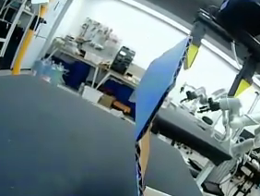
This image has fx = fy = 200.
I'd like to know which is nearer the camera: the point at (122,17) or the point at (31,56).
the point at (31,56)
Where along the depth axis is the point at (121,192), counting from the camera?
0.28 meters
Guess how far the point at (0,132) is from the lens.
0.27 meters
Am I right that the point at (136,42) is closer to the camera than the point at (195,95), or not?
no
